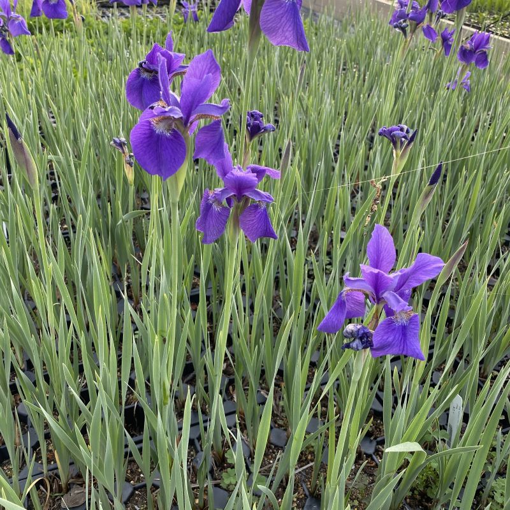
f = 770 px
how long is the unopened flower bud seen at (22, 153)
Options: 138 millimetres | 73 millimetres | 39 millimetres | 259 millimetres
73 millimetres
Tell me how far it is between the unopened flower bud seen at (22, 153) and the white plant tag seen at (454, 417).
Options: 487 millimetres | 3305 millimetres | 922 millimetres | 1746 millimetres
487 millimetres
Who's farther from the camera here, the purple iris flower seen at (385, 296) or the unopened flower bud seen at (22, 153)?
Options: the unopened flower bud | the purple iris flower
the unopened flower bud
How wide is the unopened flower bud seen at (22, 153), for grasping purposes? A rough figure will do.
15 millimetres
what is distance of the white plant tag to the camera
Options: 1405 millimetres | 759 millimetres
759 millimetres
